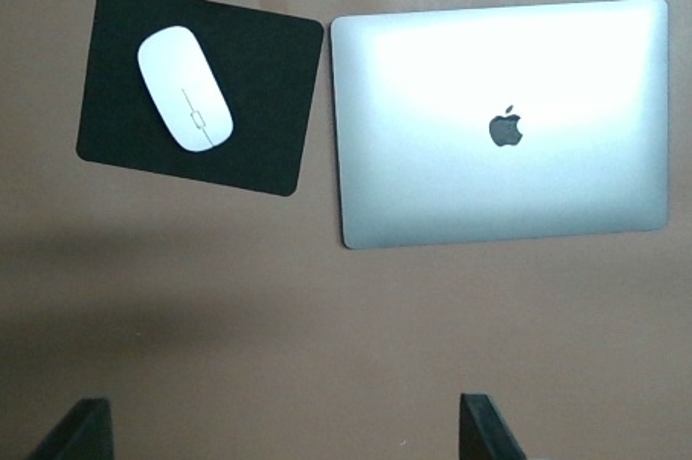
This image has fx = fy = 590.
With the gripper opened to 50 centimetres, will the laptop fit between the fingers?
Yes.
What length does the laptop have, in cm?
About 30.1 centimetres.
